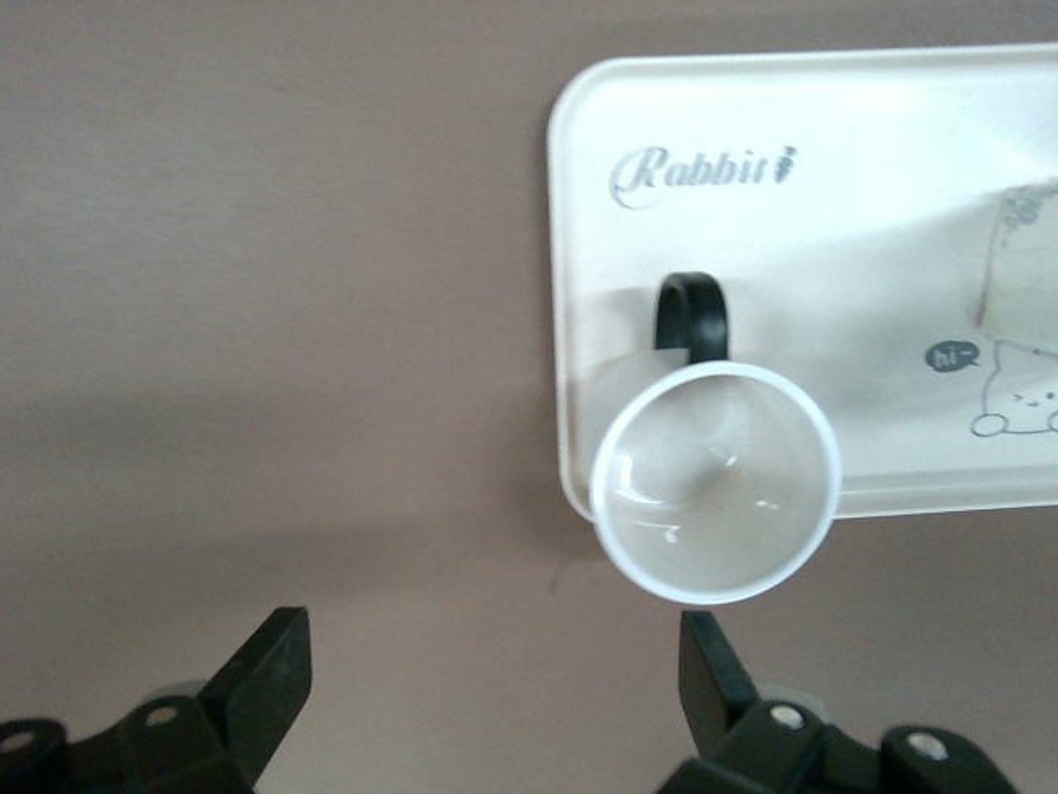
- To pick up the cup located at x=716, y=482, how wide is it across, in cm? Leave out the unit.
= 9.1
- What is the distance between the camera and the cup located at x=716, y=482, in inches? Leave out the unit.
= 13.0
